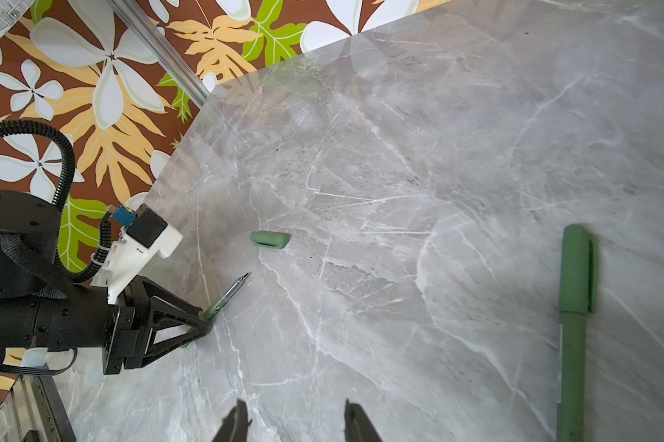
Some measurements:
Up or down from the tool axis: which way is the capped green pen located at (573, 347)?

down

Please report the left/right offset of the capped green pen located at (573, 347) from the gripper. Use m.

0.164 to the right

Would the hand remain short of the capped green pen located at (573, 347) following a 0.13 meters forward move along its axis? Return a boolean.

False

